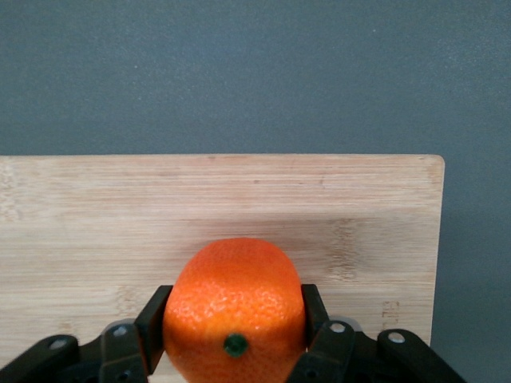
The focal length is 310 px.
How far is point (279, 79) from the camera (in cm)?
17.5
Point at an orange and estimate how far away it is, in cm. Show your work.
Pixel: (235, 315)
Edge pixels: (165, 310), (303, 310)
Size in pixels = 303 − 165 = 138 px
Real size ≈ 5.6 cm
Distance = focal length × real size / size in pixels = 310 × 5.6 / 138 = 12.6 cm
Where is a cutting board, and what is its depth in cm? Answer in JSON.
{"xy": [100, 229], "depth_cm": 17.2}
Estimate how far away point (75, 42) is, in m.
0.170
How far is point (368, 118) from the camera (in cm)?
17.9
